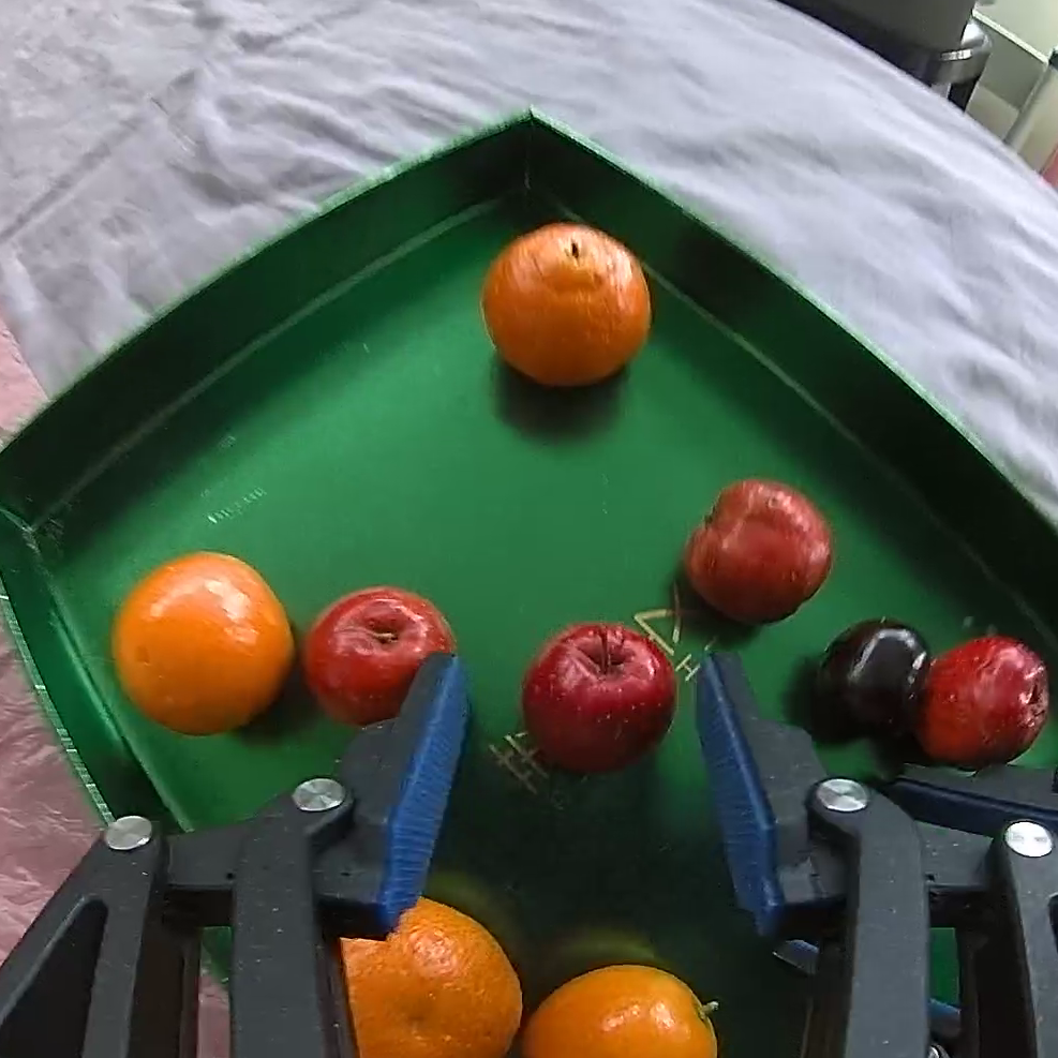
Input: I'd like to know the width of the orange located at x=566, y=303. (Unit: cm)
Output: 4.4 centimeters
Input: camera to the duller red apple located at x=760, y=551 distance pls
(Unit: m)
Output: 0.140 meters
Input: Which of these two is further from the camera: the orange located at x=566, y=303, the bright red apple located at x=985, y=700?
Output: The orange
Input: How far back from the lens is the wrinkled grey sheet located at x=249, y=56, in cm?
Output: 26.1 centimeters
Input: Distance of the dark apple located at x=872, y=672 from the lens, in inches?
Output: 5.4 inches
